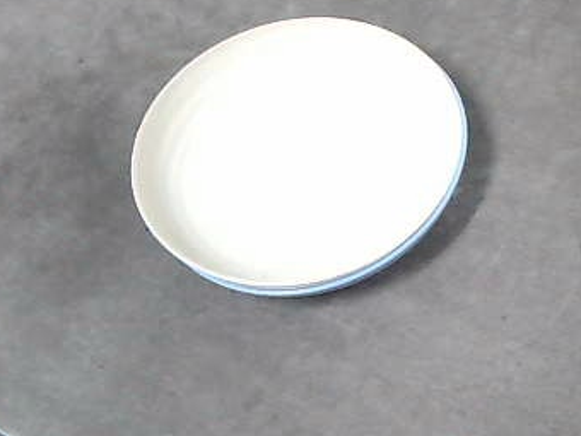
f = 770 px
Prompt: the white plate at pixel (299, 154), width
Round it.
Response: 20 centimeters, roughly.

Prompt: The white plate at pixel (299, 154) — depth? Round it.
Response: Maybe 49 centimeters.

